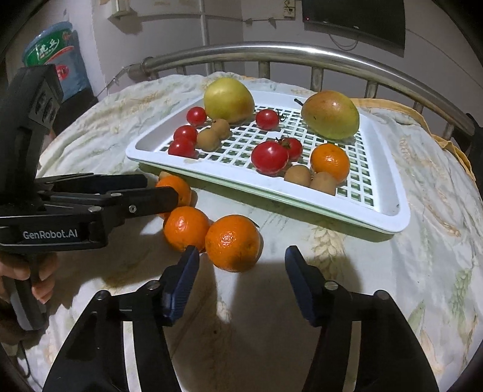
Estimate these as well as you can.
**Question:** To be horizontally centred in the wrist-camera photo, does the small brown fruit seen at 324,183 need to move right or left?
**Answer:** left

**Question:** To reach the orange seen at 232,241, which way would the white slotted tray seen at 371,200 need to slide across the image, right or left?
**Answer:** left

**Question:** Is the width of the orange seen at 232,241 over 2 cm? (yes/no)
**Answer:** yes

